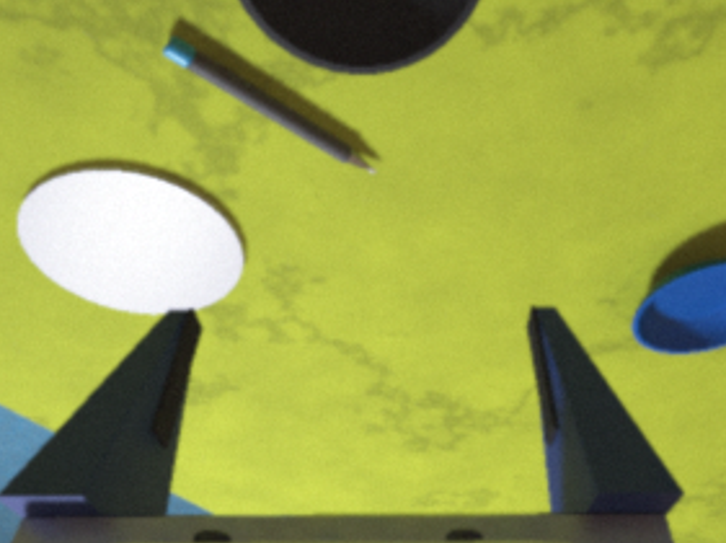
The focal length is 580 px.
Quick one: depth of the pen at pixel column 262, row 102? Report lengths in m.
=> 0.225 m.
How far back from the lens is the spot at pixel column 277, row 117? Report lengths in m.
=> The depth is 0.230 m.
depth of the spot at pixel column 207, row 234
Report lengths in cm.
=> Somewhere near 28.7 cm.
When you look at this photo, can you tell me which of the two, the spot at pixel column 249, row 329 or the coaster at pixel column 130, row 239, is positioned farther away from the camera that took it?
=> That would be the spot at pixel column 249, row 329.
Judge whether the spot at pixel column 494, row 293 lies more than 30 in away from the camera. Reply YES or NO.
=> NO.
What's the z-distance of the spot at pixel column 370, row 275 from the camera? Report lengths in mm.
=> 317 mm.
